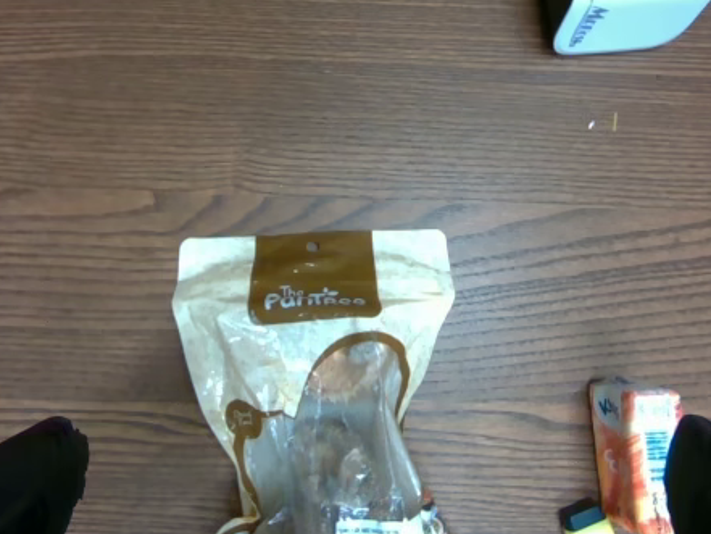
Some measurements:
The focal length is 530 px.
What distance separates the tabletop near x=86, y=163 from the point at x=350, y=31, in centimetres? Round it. Straight line: 18 cm.
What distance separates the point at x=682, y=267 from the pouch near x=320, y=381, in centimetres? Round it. Straight line: 24 cm.
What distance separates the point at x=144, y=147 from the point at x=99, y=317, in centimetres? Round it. Straight line: 10 cm.
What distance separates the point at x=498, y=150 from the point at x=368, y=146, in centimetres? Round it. Straight line: 8 cm.
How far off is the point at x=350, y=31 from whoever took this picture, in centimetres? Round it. Looks like 34 cm.
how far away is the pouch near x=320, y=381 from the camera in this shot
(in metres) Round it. Looks like 0.27 m.
